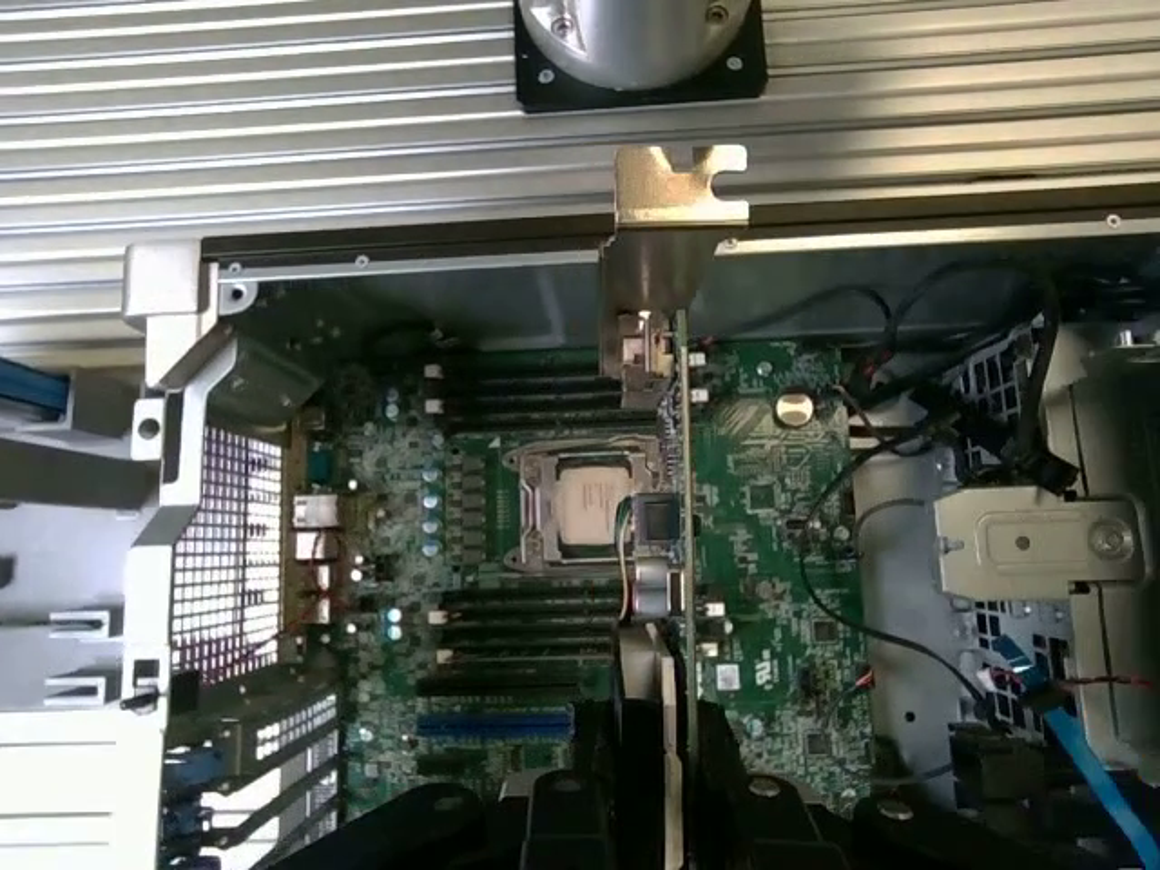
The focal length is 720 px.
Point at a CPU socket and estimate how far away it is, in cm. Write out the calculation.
Position in the image: (573, 481)
Edge pixels: (582, 439), (582, 566)
Size in the image = 566 - 439 = 127 px
Physical size ≈ 7.0 cm
Distance = focal length × physical size / size in the image = 720 × 7.0 / 127 = 39.7 cm
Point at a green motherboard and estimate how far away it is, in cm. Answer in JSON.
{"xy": [473, 644], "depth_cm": 38.7}
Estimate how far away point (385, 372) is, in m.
0.418
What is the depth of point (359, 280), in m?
0.274
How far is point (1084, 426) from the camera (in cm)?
31.1
